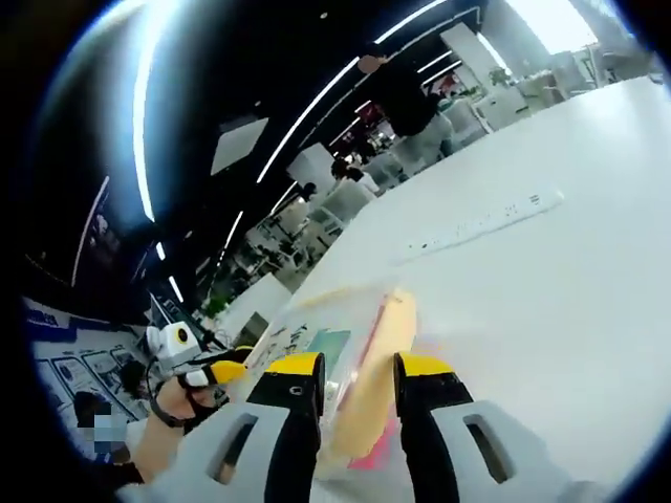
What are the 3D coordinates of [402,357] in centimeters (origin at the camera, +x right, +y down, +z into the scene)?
(2.2, 5.2, 10.2)

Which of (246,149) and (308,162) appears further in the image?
(308,162)

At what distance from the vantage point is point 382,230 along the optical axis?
23.70 inches

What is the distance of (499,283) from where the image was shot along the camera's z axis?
0.20 metres

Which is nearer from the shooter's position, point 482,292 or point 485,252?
point 482,292

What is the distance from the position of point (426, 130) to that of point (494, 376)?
1878 mm

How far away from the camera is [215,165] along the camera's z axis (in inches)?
105.12

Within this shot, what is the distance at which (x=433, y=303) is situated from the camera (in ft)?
0.82

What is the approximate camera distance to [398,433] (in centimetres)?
14.1

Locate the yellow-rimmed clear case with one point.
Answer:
[369, 367]

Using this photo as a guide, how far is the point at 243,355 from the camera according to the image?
0.28 metres

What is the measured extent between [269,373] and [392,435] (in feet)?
0.46

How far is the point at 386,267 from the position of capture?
16.11 inches

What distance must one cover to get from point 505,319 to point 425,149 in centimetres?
188.9

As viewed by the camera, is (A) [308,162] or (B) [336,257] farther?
(A) [308,162]

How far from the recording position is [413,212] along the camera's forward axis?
538 mm

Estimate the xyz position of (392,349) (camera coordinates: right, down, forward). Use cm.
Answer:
(2.1, 5.7, 12.5)

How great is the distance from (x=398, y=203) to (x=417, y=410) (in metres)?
0.68
